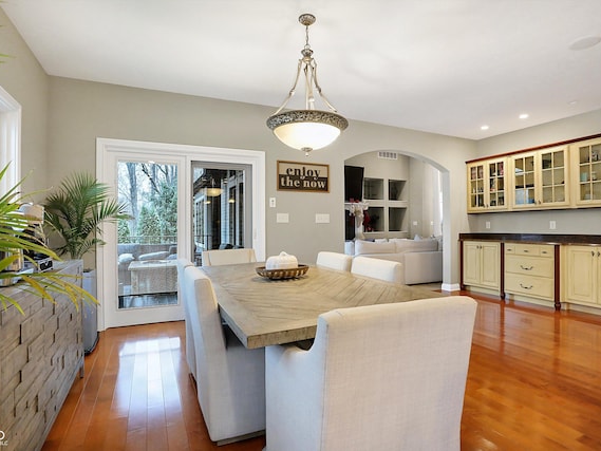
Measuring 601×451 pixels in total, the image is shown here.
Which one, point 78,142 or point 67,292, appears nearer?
point 67,292

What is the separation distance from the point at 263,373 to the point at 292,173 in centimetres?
302

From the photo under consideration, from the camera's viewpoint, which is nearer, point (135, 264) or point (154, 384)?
point (154, 384)

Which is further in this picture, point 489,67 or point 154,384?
point 489,67

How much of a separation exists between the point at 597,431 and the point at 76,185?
4.33 metres

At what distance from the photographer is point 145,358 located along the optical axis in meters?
2.86

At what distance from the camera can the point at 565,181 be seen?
4412 millimetres

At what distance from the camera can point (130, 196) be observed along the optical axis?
3.81m

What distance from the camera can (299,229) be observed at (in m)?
4.47

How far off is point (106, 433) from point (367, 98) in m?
3.76

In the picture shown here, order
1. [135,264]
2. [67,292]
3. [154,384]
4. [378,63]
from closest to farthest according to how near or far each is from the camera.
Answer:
[67,292] < [154,384] < [378,63] < [135,264]

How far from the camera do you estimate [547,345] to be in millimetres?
2960

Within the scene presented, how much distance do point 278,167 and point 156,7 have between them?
222cm

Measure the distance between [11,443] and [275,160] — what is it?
351cm

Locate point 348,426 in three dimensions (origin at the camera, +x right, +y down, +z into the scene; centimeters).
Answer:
(15, 63, 109)

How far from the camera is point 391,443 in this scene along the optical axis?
3.81 feet

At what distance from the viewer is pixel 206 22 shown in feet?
8.30

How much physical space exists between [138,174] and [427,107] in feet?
11.4

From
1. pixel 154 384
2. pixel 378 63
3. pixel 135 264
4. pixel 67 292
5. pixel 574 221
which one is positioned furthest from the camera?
pixel 574 221

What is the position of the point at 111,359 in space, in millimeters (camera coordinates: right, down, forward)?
(-1516, 1080, 2850)

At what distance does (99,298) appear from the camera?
363 centimetres

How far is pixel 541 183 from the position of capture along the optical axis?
4.71 m

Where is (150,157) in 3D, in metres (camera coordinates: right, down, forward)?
(-1.62, -0.73, 3.84)
